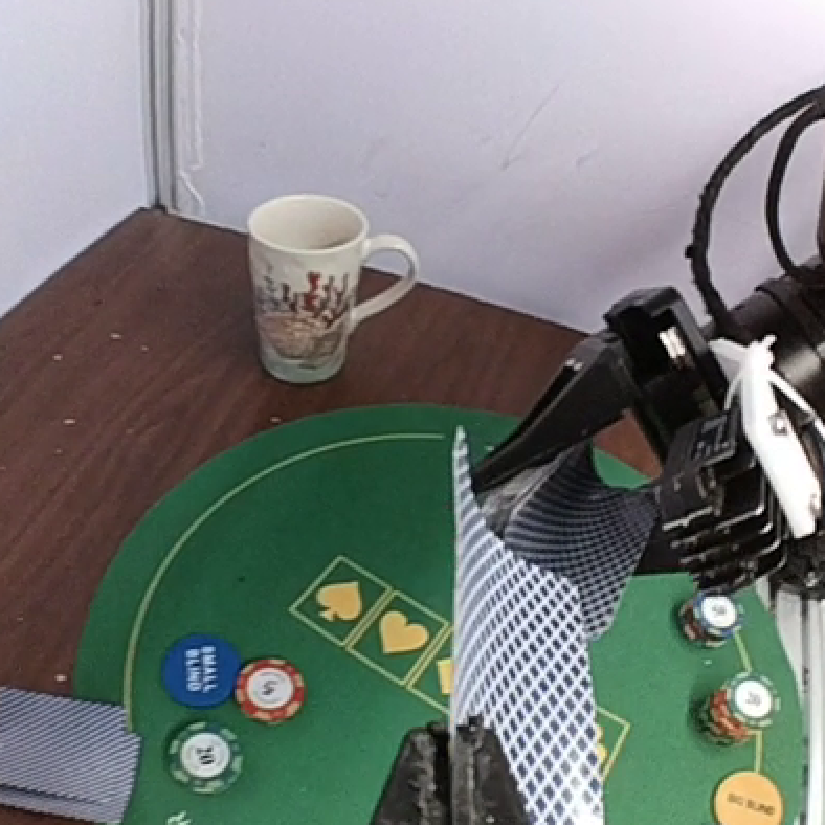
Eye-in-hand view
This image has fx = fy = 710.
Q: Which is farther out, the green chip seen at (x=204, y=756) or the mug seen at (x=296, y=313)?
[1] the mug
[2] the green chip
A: [1] the mug
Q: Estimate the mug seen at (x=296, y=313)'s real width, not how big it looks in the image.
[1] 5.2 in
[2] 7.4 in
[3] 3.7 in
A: [1] 5.2 in
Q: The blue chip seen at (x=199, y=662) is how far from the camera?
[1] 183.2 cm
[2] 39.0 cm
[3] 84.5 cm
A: [2] 39.0 cm
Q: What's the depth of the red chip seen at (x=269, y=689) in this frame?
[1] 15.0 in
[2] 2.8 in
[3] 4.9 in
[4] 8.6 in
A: [1] 15.0 in
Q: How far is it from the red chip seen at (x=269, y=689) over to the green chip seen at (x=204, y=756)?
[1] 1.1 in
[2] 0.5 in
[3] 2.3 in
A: [3] 2.3 in
